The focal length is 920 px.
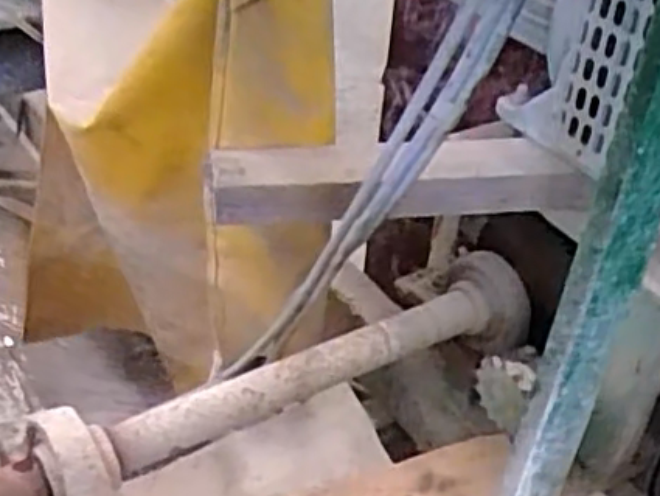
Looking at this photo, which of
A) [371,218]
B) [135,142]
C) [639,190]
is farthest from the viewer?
[135,142]

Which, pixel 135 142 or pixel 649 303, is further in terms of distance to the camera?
pixel 135 142

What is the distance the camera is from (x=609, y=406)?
31.89 inches

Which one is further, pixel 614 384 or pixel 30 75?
pixel 30 75

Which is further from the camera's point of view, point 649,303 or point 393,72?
point 393,72

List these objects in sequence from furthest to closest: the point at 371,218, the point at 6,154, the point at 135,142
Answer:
the point at 6,154 > the point at 135,142 > the point at 371,218

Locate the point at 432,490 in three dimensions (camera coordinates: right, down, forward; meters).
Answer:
(0.100, 0.237, 0.886)

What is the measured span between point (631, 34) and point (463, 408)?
442 mm

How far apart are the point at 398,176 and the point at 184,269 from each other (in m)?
0.46

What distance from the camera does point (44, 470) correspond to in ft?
2.19

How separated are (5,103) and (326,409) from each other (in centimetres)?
135.4

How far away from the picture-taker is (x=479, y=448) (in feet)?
2.92

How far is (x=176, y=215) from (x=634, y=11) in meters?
0.50

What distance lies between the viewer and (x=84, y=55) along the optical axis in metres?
0.98

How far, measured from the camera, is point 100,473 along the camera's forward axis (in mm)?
663

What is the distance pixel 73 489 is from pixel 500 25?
1.404 ft

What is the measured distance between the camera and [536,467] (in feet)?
2.02

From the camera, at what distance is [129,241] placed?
1.05 metres

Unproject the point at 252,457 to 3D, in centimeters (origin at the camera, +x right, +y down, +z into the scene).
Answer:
(-8.2, 22.1, 96.7)

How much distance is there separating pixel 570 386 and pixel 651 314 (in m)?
0.21

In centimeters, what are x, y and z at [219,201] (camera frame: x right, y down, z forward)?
(-9.2, -3.9, 78.1)

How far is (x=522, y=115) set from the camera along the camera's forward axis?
33.11 inches

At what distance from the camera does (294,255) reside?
35.56 inches
